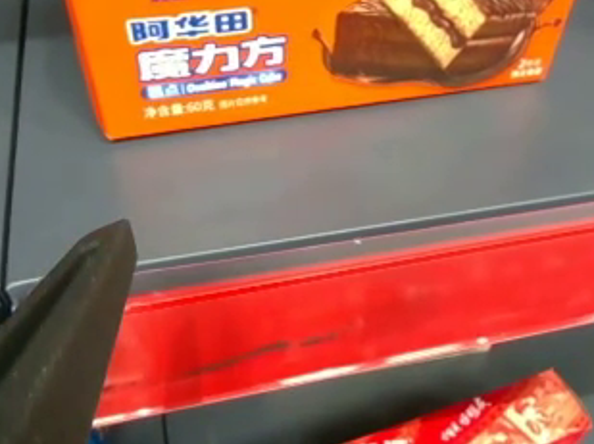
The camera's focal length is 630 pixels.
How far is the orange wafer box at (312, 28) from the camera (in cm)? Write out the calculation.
True span ≈ 17.7 cm
Edge pixels: (74, 28), (562, 28)
Span in the image = 562 - 74 = 488 px
Distance = focal length * true span / span in the image = 630 * 17.7 / 488 = 22.9 cm
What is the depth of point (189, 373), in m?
0.20
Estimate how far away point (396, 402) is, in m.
0.61
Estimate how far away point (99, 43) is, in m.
0.20
